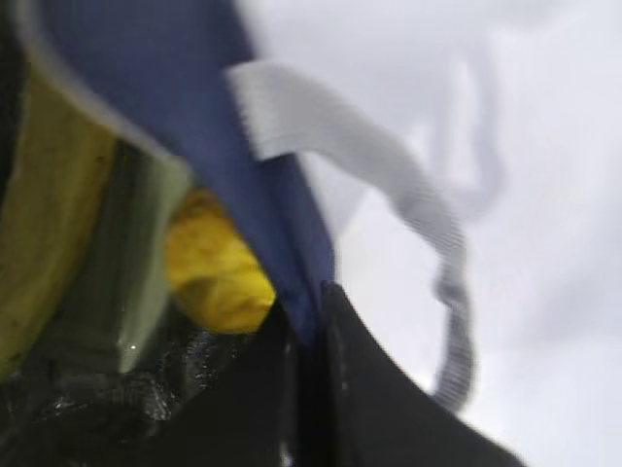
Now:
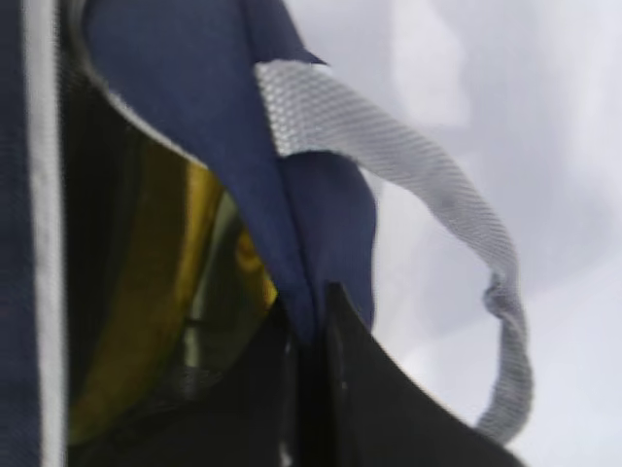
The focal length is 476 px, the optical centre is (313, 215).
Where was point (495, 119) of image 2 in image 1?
out of view
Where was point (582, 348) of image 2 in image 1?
out of view
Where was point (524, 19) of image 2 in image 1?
out of view
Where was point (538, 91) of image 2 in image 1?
out of view
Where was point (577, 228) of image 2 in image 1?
out of view
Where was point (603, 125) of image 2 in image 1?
out of view
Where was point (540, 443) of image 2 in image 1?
out of view
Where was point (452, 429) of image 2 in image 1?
on the gripper
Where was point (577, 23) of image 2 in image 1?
out of view
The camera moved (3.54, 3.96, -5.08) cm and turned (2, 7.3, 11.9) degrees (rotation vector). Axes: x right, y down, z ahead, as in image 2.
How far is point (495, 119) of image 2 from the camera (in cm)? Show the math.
Match in image 1: out of view, so can't triangulate
Depth by eye ~ 30.2 cm
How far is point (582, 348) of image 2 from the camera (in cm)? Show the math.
Match in image 1: out of view, so can't triangulate
Depth by eye ~ 29.3 cm
